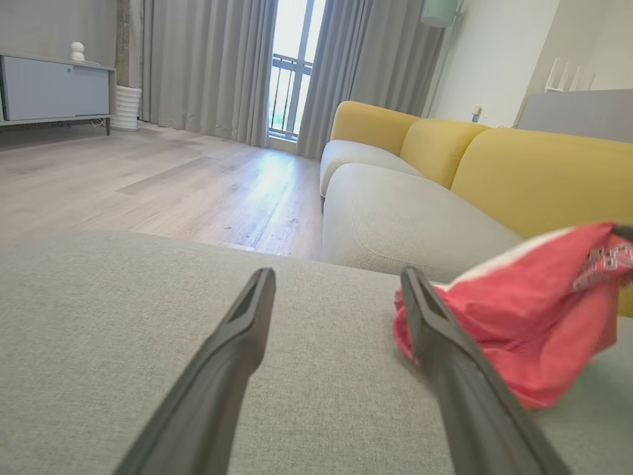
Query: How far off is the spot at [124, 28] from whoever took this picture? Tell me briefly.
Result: Somewhere near 2.757 metres.
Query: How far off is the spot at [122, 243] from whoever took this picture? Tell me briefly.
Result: Somewhere near 0.406 metres.
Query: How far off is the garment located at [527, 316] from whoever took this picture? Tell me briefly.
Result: Somewhere near 0.245 metres.
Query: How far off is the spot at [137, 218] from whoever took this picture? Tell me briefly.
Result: Somewhere near 1.335 metres.
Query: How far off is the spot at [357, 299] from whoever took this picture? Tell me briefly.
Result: Somewhere near 0.361 metres.
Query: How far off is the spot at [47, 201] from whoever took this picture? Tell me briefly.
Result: Somewhere near 1.312 metres.
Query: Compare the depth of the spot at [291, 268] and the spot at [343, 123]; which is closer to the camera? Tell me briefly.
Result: The spot at [291, 268] is the nearer one.
